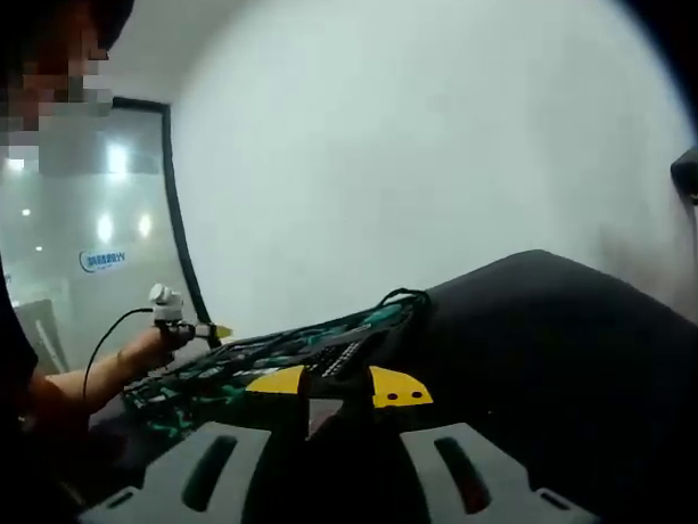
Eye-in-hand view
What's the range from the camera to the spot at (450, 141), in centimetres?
Close to 47 cm.
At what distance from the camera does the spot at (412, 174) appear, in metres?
Roughly 0.52 m.
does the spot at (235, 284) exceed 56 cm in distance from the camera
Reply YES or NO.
YES
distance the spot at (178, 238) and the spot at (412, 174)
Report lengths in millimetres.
My estimate is 1103 mm.
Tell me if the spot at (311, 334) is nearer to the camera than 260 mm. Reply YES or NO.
NO
